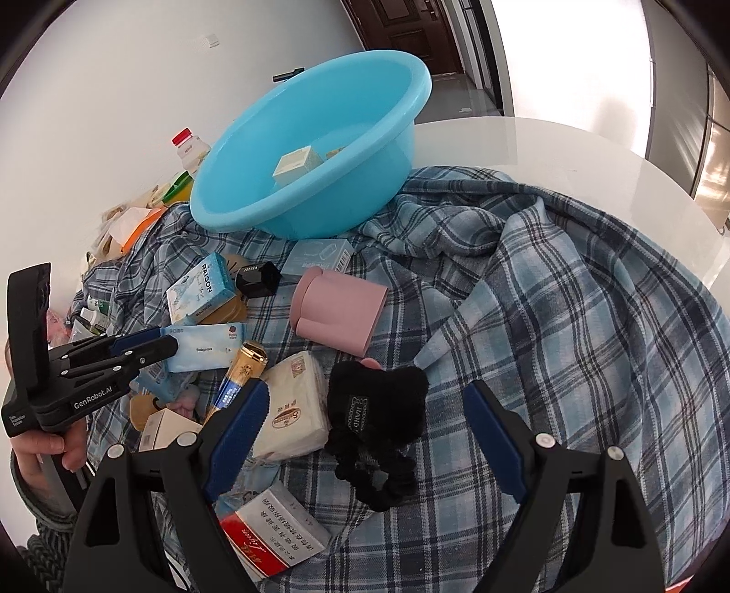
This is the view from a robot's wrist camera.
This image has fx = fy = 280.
Which way would a fan aimed from the pale blue tissue pack at the pink cup push the air, left or right as seen by the camera?
a. right
b. left
Answer: a
In standard image coordinates, is the x value of the pale blue tissue pack less than half the image width?
a. no
b. yes
Answer: b
To back away from the checked cloth at (570, 328), should the gripper move toward the left or right side of the image?
a. right
b. left
Answer: b
